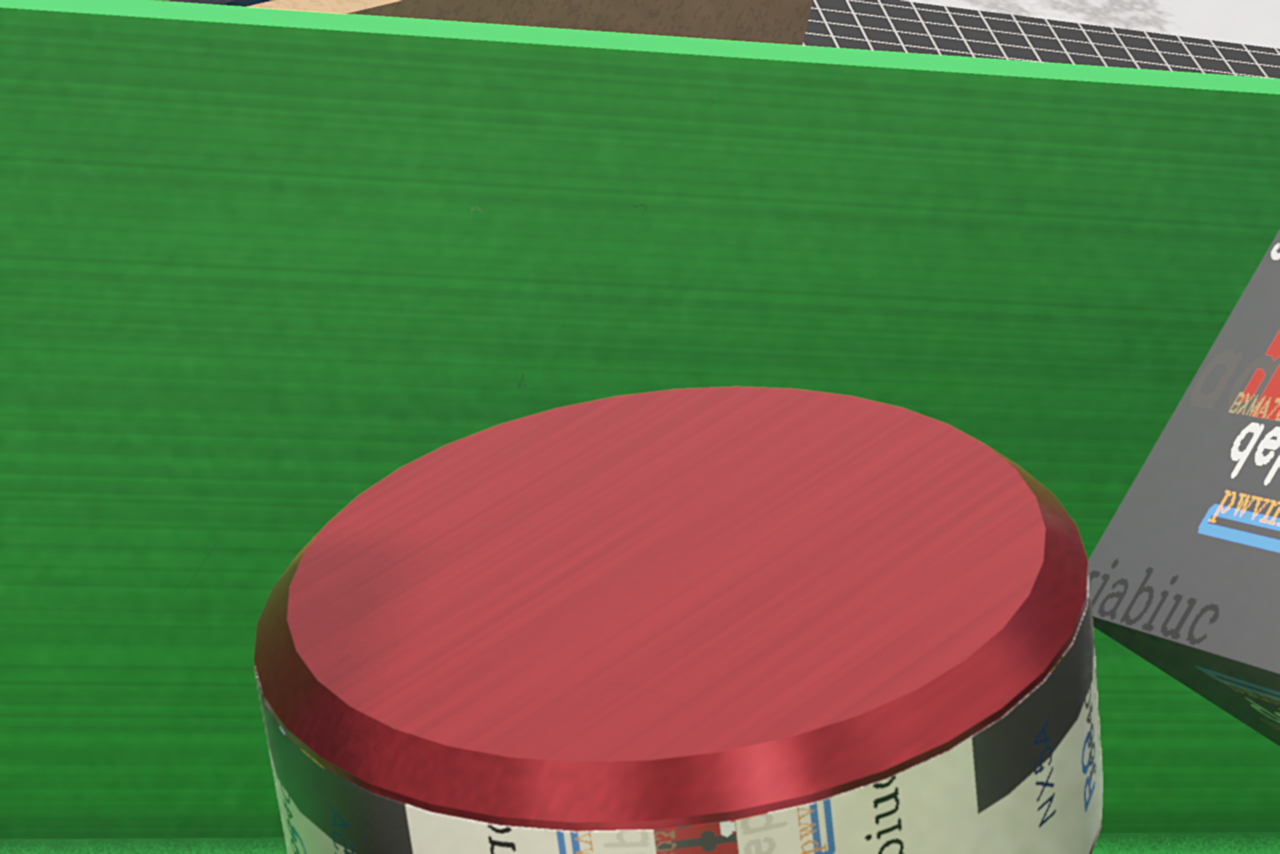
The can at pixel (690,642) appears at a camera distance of 0.366 m.
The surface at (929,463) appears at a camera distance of 0.394 m.
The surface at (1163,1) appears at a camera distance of 3.754 m.
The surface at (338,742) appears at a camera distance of 0.362 m.
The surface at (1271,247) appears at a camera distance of 0.448 m.
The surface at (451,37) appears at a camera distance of 0.458 m.
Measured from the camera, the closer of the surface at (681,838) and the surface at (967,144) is the surface at (681,838).
